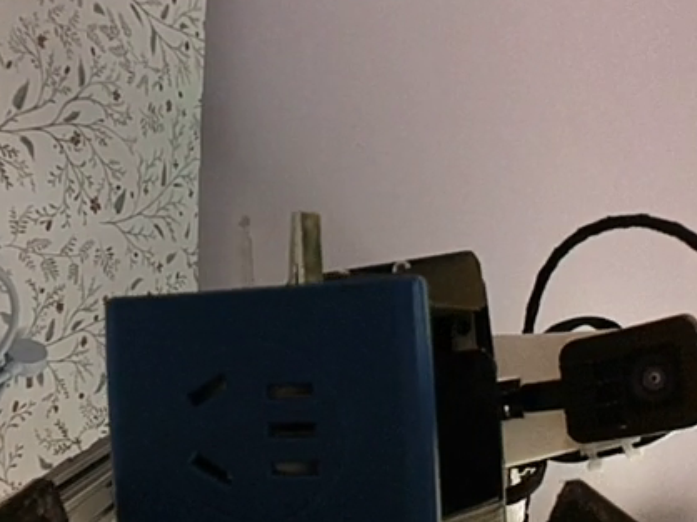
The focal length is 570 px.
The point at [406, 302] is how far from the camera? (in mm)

approx. 90 millimeters

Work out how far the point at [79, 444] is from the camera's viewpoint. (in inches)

approx. 20.6 inches

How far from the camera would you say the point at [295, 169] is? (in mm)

approx. 850 millimeters

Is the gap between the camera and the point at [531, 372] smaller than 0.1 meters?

no

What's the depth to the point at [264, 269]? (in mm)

approx. 870 millimeters

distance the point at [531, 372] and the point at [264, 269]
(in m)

approx. 0.699 meters

